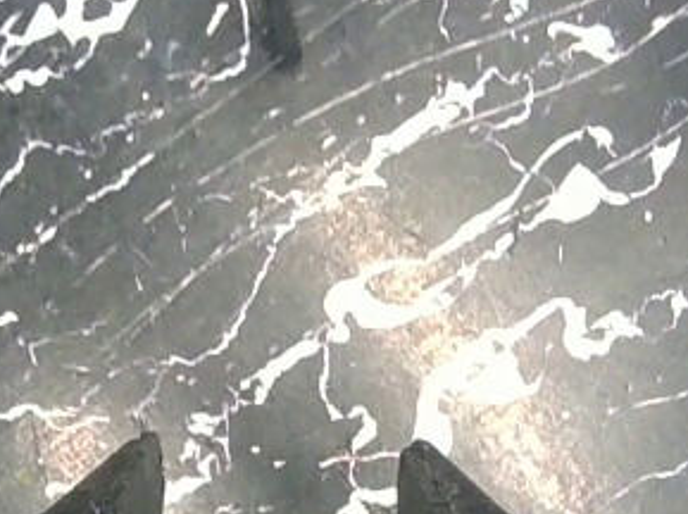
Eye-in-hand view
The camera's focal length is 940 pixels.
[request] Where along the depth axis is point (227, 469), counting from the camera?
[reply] About 11.1in from the camera.
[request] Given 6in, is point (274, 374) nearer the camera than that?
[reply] No.
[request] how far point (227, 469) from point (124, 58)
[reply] It's about 5.2in.
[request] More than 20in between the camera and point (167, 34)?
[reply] No.
